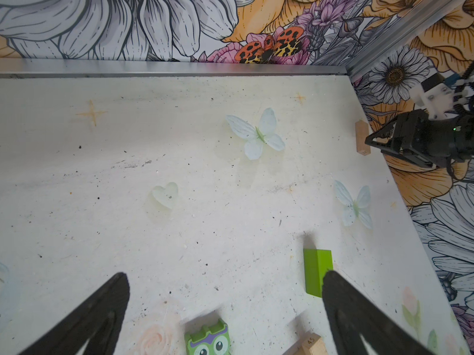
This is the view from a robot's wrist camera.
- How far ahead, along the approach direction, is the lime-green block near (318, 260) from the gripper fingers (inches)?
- 5.7 inches
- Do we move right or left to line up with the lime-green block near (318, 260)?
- right
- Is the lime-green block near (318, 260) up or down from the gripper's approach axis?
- down
